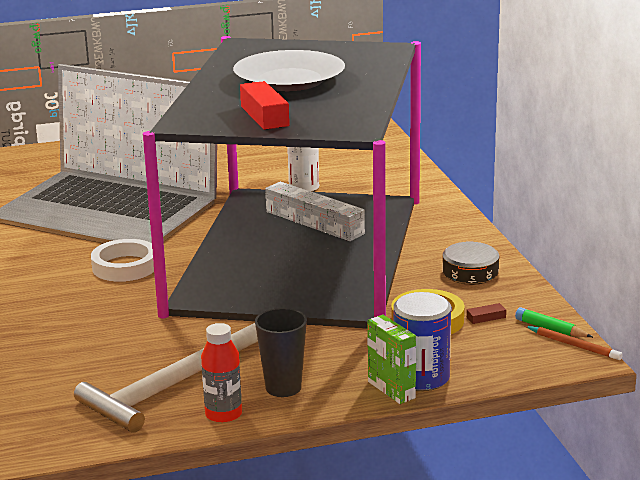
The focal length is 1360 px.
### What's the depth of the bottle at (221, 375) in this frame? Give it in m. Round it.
1.7 metres

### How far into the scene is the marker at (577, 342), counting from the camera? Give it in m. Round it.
1.8 metres

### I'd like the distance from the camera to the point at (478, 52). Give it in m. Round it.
5.2 metres

